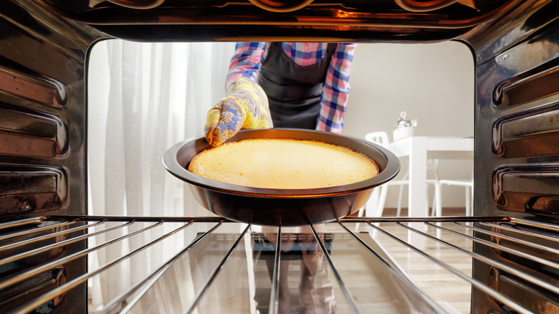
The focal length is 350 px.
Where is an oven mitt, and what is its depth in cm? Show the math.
Position in the image: (238, 112)
Opposite edges: (206, 137), (264, 92)
Span in pixels = sqrt((264 - 206)^2 + (137 - 92)^2) = 73 px
Real span: about 11.2 cm
Depth = focal length * real span / span in pixels = 350 * 11.2 / 73 = 53.7 cm
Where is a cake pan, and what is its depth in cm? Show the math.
Position in the image: (274, 197)
Opposite edges: (169, 171), (397, 173)
Span in pixels = sqrt((397 - 169)^2 + (173 - 171)^2) = 228 px
Real span: about 24.1 cm
Depth = focal length * real span / span in pixels = 350 * 24.1 / 228 = 37.0 cm
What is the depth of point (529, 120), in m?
0.415
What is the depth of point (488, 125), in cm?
45.6
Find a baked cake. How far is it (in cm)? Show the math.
Position in the image: (282, 164)
Opposite edges: (190, 161), (377, 165)
Span in pixels = sqrt((377 - 190)^2 + (165 - 161)^2) = 187 px
Real span: about 25.1 cm
Depth = focal length * real span / span in pixels = 350 * 25.1 / 187 = 47.0 cm
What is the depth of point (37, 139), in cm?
41.6
